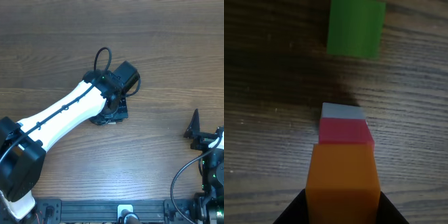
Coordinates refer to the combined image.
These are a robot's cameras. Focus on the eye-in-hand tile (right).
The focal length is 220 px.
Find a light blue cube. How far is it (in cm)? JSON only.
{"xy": [343, 110], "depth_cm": 14.1}
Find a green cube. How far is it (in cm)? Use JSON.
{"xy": [356, 27], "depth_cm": 10.5}
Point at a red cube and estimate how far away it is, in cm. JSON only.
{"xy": [345, 132], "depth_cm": 11.2}
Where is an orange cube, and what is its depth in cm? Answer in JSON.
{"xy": [343, 183], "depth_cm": 8.1}
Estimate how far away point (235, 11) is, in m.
0.124
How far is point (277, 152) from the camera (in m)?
0.160
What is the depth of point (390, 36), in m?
0.134
